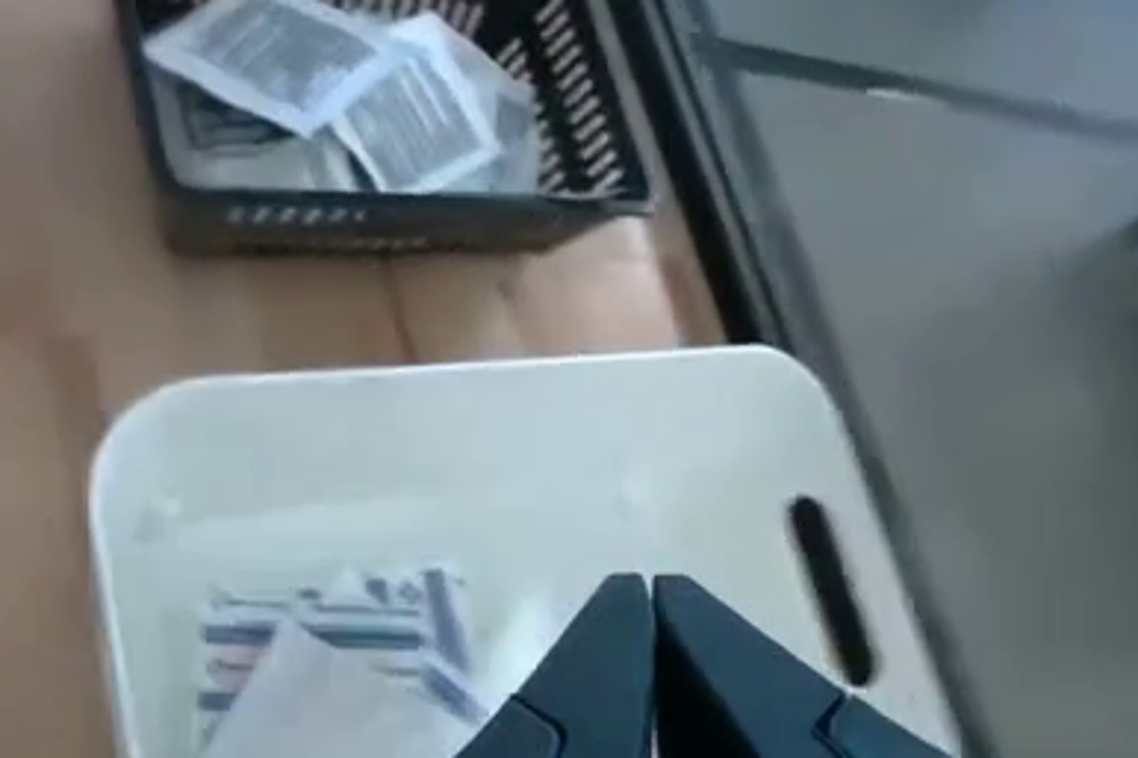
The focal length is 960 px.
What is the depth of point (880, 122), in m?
2.210
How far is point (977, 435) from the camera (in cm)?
201.0
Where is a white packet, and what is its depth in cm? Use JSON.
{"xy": [272, 51], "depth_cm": 26.5}
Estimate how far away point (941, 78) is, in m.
2.433
